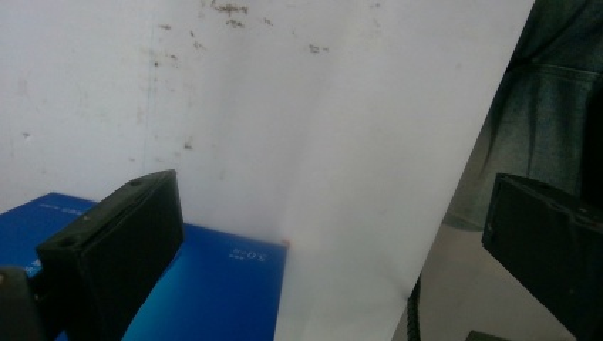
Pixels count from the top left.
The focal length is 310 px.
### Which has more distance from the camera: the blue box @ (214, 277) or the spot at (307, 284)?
The spot at (307, 284).

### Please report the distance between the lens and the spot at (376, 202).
30.1 centimetres.

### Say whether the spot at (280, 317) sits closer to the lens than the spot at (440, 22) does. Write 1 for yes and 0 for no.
0

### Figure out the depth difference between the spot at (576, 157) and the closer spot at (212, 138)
8.8 centimetres.

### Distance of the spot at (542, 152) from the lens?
38.4 centimetres.

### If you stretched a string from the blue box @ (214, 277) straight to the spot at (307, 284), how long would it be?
11.9 centimetres.

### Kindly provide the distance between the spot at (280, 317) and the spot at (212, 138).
21.5 centimetres.

